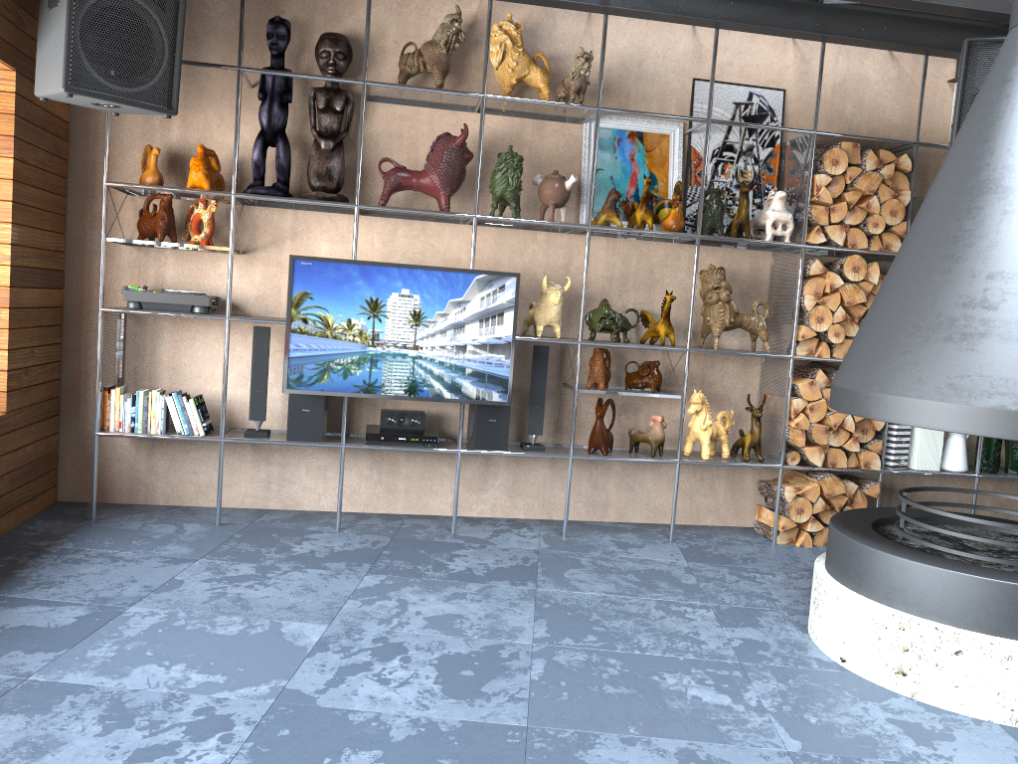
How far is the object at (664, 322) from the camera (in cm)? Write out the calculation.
Edge pixels: (672, 294), (672, 345)
True size ≈ 26.8 cm
Apparent size = 345 - 294 = 51 px
Focal length ≈ 880 px
Depth = focal length × true size / apparent size = 880 × 26.8 / 51 = 462.4 cm
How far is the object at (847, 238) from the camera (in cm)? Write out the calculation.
Edge pixels: (825, 231), (868, 240)
True size ≈ 23.1 cm
Apparent size = √((868 - 825)² + (240 - 231)²) = 44 px
Depth = focal length × true size / apparent size = 880 × 23.1 / 44 = 462.0 cm
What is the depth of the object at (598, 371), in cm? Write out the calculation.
Edge pixels: (604, 348), (598, 389)
True size ≈ 21.4 cm
Apparent size = √((604 - 598)² + (389 - 348)²) = 41 px
Depth = focal length × true size / apparent size = 880 × 21.4 / 41 = 459.3 cm
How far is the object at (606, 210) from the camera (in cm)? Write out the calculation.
Edge pixels: (614, 186), (614, 224)
True size ≈ 19.2 cm
Apparent size = 224 - 186 = 38 px
Depth = focal length × true size / apparent size = 880 × 19.2 / 38 = 444.6 cm
